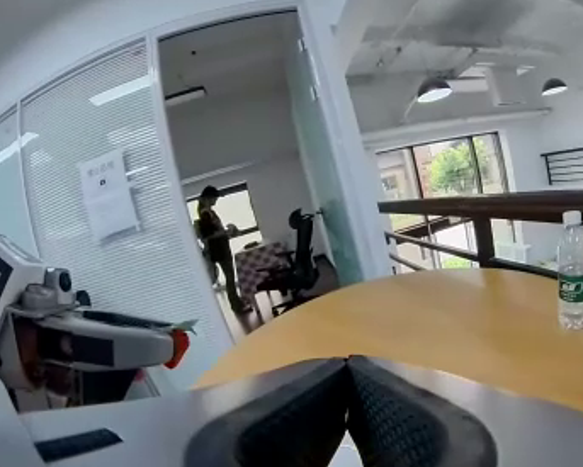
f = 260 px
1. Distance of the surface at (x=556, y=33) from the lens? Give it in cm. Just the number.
260.9
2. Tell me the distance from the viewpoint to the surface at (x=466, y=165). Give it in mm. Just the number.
5259
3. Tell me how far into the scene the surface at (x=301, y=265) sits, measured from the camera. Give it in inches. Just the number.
102.0
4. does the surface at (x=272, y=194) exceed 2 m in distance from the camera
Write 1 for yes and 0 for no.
1
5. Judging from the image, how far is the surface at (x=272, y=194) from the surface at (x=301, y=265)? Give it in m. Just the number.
2.190
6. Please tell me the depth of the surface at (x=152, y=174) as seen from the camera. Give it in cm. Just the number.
147.7
